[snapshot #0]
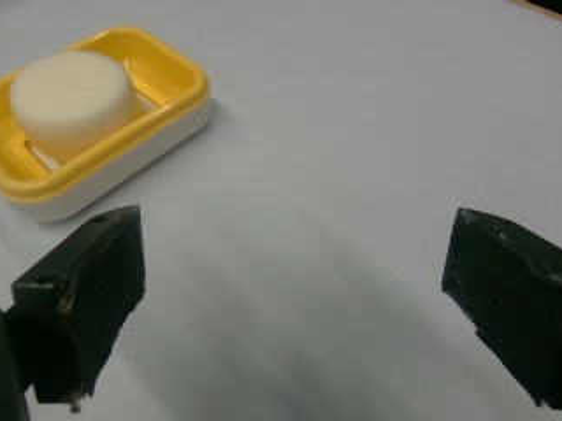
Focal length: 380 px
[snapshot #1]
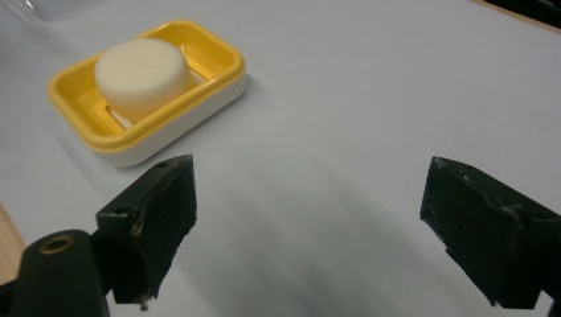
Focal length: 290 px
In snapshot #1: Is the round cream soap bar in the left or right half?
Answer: left
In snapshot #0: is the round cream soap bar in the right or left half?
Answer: left
